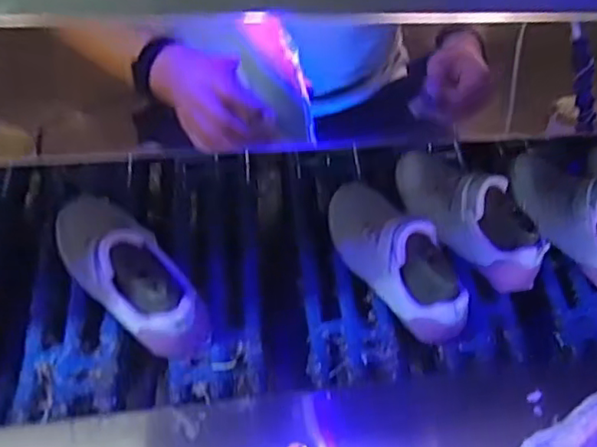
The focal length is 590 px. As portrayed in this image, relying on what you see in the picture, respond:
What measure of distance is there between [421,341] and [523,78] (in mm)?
583

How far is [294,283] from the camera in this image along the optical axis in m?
0.70

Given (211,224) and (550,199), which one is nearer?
(550,199)

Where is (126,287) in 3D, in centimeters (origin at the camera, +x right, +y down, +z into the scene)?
(-15.8, 6.7, 61.5)

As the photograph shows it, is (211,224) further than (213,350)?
Yes

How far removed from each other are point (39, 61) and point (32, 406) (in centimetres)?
57.0

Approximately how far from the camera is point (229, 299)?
692mm

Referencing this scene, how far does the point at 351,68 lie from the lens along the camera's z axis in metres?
0.86

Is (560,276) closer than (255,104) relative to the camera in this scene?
No

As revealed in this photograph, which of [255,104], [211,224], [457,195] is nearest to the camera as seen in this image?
[255,104]

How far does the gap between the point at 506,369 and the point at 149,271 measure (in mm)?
375

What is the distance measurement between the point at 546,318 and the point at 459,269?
117mm

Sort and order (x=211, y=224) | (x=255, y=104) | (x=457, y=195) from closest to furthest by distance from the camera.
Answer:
(x=255, y=104) → (x=457, y=195) → (x=211, y=224)

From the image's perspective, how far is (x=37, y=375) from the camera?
64.6cm

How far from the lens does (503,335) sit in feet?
2.06

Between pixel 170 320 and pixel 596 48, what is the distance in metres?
0.93

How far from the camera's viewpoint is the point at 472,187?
26.18 inches

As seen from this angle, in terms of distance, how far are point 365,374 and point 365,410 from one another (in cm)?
3.8

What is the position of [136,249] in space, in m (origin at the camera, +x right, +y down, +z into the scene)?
(-0.148, 0.030, 0.615)

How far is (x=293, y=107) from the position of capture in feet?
1.94

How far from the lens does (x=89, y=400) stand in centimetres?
61.4

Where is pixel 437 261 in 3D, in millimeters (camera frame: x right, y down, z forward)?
(145, 40, 602)

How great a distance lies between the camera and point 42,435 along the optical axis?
0.56m
